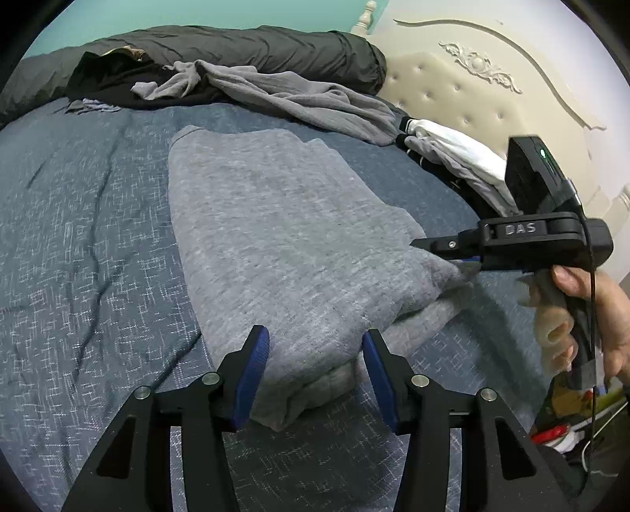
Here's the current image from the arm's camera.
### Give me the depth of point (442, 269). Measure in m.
Approximately 0.162 m.

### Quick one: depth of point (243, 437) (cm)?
Looks like 11.8 cm.

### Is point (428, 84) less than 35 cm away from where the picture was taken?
No.

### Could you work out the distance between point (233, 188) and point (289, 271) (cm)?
Best guess: 11.5 cm.

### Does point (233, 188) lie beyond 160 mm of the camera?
Yes.

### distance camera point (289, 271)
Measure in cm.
14.9 cm or so.

